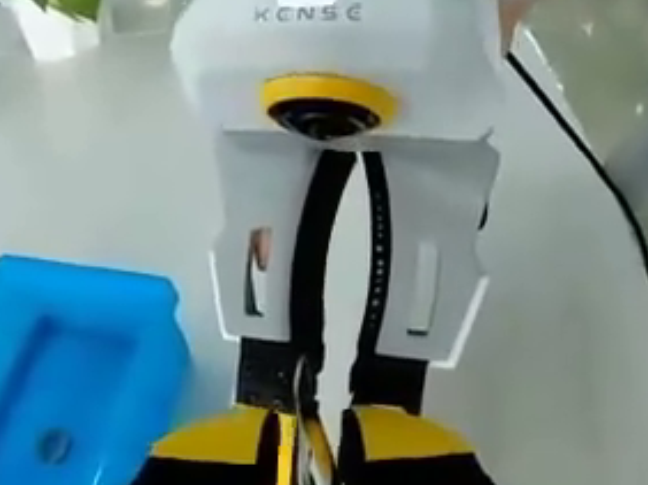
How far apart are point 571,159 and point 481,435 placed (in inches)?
9.40

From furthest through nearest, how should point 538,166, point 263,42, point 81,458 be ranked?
point 538,166
point 81,458
point 263,42

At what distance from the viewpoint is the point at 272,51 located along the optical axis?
7.9 centimetres

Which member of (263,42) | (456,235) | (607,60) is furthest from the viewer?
(607,60)

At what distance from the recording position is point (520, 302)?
25.7 cm

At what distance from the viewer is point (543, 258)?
0.912ft

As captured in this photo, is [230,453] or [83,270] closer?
[230,453]

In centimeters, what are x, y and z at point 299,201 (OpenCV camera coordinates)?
(-0.7, -1.2, 14.4)

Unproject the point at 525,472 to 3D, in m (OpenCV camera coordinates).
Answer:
(0.091, 0.106, 0.190)

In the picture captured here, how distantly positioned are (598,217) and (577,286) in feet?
0.225

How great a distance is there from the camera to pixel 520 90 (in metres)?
0.423

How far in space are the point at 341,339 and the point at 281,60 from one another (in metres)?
0.190

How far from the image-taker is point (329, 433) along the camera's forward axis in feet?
0.704

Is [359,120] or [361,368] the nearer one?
[359,120]

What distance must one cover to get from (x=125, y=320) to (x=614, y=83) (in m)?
2.682

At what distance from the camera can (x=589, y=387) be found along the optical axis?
0.215 metres

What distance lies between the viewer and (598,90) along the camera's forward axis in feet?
6.926

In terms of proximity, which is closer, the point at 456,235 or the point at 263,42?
the point at 263,42

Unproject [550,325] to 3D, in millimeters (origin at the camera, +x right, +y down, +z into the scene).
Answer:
(124, 48, 245)

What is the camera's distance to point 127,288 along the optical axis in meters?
0.218

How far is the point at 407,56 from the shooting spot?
0.078 m

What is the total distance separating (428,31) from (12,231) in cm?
36.1

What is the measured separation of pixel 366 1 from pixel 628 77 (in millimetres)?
2860
